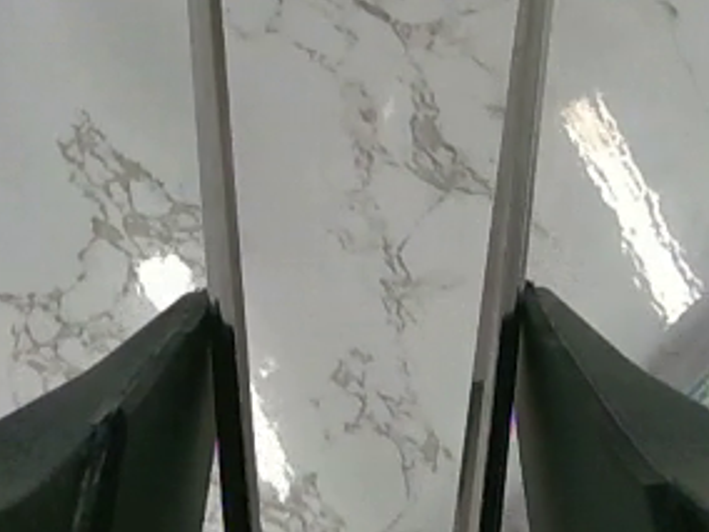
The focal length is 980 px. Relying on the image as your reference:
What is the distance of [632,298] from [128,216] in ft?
0.46

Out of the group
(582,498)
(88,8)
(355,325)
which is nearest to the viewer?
(582,498)

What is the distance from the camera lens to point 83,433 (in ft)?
0.30

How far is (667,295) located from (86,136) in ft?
0.54

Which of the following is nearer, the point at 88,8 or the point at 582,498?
the point at 582,498

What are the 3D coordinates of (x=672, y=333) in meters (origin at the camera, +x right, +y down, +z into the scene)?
(0.088, 0.018, 0.272)

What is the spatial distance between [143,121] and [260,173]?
1.32 inches

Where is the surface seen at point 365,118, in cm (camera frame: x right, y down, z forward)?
(0.3, -3.9, 25.8)

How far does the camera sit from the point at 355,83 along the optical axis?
25.5 cm

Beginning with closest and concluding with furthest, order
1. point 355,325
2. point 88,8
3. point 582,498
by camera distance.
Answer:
point 582,498 → point 88,8 → point 355,325

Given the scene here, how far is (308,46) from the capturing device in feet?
0.83

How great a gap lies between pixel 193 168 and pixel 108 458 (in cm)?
17.7

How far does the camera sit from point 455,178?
262 millimetres

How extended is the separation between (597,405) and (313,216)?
0.563 feet

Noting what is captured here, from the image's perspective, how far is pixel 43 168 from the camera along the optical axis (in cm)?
25.6

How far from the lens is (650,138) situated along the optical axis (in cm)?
26.2

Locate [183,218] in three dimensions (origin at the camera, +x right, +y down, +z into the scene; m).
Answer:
(-0.045, -0.013, 0.261)

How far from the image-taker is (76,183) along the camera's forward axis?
0.26 metres

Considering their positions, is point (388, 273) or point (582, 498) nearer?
point (582, 498)

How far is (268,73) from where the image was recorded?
25.4 cm

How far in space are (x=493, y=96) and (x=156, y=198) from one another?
0.306 ft

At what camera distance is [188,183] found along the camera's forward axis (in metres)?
0.26

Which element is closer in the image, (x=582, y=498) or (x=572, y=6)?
(x=582, y=498)
